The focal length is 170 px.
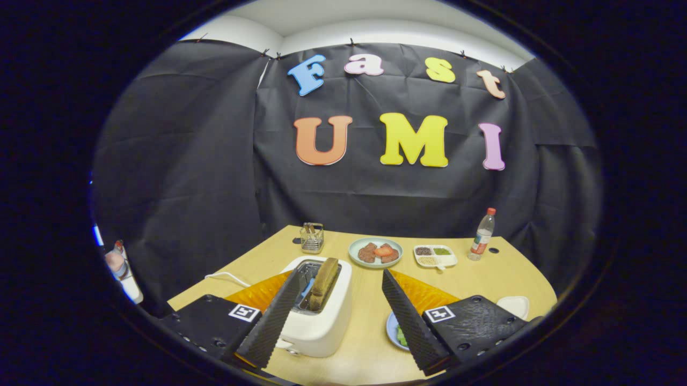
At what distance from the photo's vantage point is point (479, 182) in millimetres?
734

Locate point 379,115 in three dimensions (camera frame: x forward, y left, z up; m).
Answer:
(0.785, -0.160, 0.477)

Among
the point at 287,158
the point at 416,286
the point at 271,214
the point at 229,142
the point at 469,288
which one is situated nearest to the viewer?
the point at 416,286

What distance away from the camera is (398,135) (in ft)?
2.595

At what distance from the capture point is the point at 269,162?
0.845 meters

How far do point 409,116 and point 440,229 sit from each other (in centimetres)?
71.0

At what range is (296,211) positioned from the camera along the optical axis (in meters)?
0.932

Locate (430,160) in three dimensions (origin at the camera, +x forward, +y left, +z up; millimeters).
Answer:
(785, -414, 209)

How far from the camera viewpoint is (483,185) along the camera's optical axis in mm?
733

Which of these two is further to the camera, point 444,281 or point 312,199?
point 312,199

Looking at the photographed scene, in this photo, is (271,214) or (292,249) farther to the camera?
(271,214)

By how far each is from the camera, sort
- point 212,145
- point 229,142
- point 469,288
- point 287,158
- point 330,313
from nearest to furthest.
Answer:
point 330,313, point 469,288, point 212,145, point 229,142, point 287,158

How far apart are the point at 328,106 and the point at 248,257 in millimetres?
909

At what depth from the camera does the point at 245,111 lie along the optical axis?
2.334 ft

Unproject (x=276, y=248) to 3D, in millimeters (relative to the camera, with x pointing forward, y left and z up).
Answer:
(622, 290, -238)

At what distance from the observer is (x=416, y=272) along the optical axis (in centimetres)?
47.8

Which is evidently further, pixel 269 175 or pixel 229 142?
pixel 269 175

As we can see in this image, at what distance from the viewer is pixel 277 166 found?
0.859 m

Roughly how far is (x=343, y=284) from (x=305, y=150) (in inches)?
30.88

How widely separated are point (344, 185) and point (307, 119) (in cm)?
46.5

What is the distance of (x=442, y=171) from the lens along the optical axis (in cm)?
77.9

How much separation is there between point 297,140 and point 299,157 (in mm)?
109

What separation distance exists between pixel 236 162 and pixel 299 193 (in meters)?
0.399
